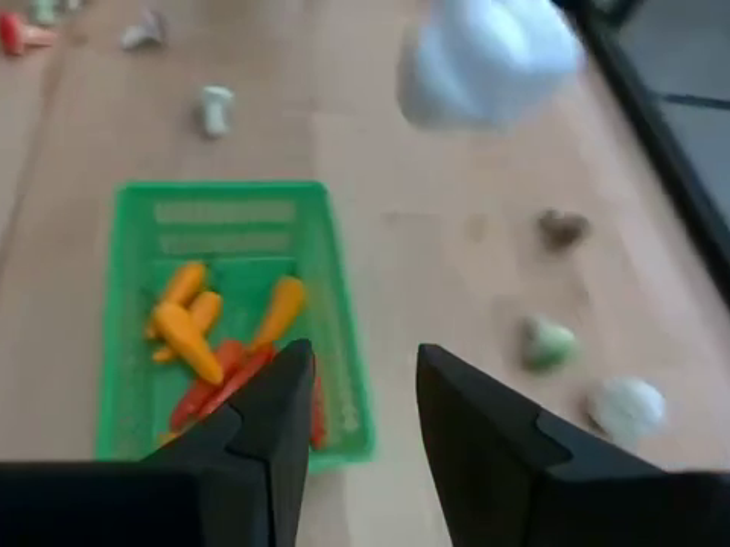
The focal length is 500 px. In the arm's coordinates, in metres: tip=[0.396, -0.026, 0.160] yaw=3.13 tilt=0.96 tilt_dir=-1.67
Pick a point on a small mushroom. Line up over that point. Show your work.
Small mushroom: at (218, 96)
Going straight down, the gripper lands at: (304, 498)
Error right in the picture ≈ -0.073 m
Error up in the picture ≈ 0.255 m
Picture right, in the arm's axes = (cos(yaw), sin(yaw)) = (cos(3.13), sin(3.13)) = (-1.000, 0.012)
Picture up, in the arm's axes = (-sin(yaw), cos(yaw)) = (-0.012, -1.000)
Move = error right * picture right + error up * picture up = -0.073 * (-1.000, 0.012) + 0.255 * (-0.012, -1.000) = (0.070, -0.256) m
New position = tip + move = (0.396, -0.026) + (0.070, -0.256) = (0.466, -0.282) m
Length of the move = sqrt(0.070^2 + (-0.256)^2) = 0.265 m
Lined up to begin with (within 0.02 m)? 0.265 >= 0.02, so no
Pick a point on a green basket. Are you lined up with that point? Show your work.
Green basket: at (248, 227)
Going straight down, the gripper lands at: (304, 498)
Error right in the picture ≈ -0.041 m
Error up in the picture ≈ 0.140 m
Picture right, in the arm's axes = (cos(yaw), sin(yaw)) = (cos(3.13), sin(3.13)) = (-1.000, 0.012)
Picture up, in the arm's axes = (-sin(yaw), cos(yaw)) = (-0.012, -1.000)
Move = error right * picture right + error up * picture up = -0.041 * (-1.000, 0.012) + 0.140 * (-0.012, -1.000) = (0.039, -0.140) m
New position = tip + move = (0.396, -0.026) + (0.039, -0.140) = (0.435, -0.166) m
Length of the move = sqrt(0.039^2 + (-0.140)^2) = 0.145 m
Lined up (within 0.02 m)? 0.145 >= 0.02, so no
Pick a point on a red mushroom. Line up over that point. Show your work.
Red mushroom: at (22, 37)
Going straight down, the gripper lands at: (304, 498)
Error right in the picture ≈ -0.219 m
Error up in the picture ≈ 0.296 m
Picture right, in the arm's axes = (cos(yaw), sin(yaw)) = (cos(3.13), sin(3.13)) = (-1.000, 0.012)
Picture up, in the arm's axes = (-sin(yaw), cos(yaw)) = (-0.012, -1.000)
Move = error right * picture right + error up * picture up = -0.219 * (-1.000, 0.012) + 0.296 * (-0.012, -1.000) = (0.215, -0.299) m
New position = tip + move = (0.396, -0.026) + (0.215, -0.299) = (0.611, -0.325) m
Length of the move = sqrt(0.215^2 + (-0.299)^2) = 0.368 m
Lined up to begin with (within 0.02 m)? 0.368 >= 0.02, so no
